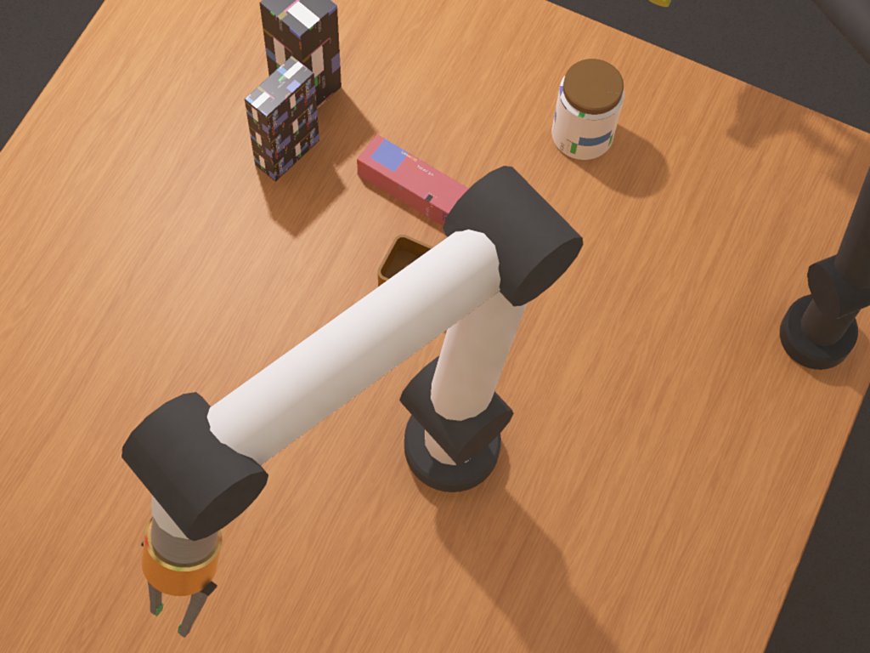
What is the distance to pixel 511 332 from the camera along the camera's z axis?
1541 millimetres

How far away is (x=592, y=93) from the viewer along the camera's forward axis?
1942 millimetres

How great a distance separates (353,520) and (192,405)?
0.536 m

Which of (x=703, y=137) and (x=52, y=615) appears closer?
(x=52, y=615)

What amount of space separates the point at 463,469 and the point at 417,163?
0.419 metres

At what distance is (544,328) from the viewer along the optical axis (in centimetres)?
195.1

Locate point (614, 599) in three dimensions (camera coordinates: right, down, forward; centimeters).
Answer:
(21.3, 32.3, 181.4)

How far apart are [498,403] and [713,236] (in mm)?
461

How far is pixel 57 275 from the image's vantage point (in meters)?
1.961

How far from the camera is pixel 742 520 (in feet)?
6.093

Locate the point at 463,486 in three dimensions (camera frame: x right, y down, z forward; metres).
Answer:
(0.034, 0.193, 1.841)

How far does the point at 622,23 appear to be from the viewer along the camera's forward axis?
298.8cm

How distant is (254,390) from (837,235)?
3.197ft

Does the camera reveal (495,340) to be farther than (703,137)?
No

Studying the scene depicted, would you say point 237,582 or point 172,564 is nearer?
point 172,564

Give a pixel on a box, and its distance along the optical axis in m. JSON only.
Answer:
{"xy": [409, 178], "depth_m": 1.983}

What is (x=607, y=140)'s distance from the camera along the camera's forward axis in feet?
6.627

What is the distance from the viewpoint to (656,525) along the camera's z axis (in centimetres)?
185.2
